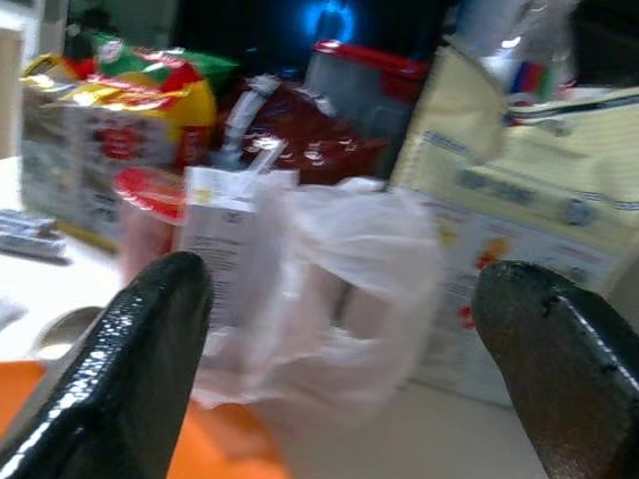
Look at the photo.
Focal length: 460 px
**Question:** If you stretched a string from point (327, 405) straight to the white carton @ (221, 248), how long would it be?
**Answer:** Around 9.3 centimeters.

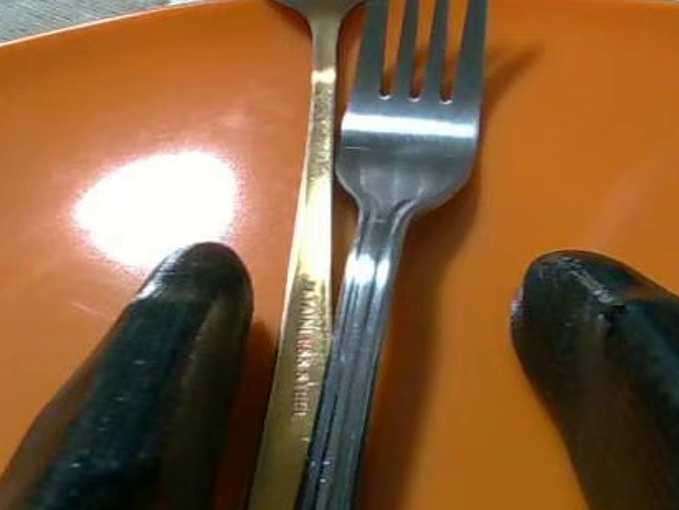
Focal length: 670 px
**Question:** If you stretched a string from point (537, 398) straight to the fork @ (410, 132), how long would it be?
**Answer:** Around 4.9 centimeters.

